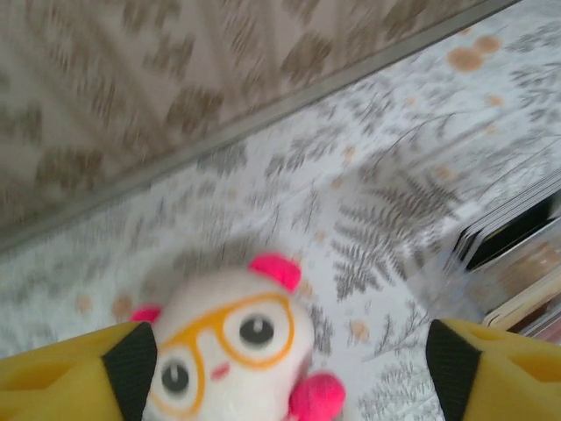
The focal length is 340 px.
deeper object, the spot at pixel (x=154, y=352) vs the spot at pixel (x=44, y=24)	the spot at pixel (x=44, y=24)
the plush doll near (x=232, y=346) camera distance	21 cm
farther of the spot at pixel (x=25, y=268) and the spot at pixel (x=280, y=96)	the spot at pixel (x=280, y=96)
